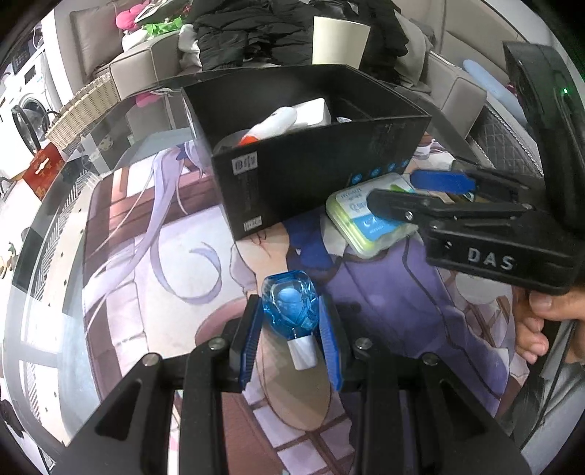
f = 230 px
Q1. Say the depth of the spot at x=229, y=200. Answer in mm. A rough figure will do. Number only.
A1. 114

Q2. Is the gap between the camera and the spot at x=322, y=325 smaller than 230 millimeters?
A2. yep

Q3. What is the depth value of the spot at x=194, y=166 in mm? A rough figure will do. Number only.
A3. 186

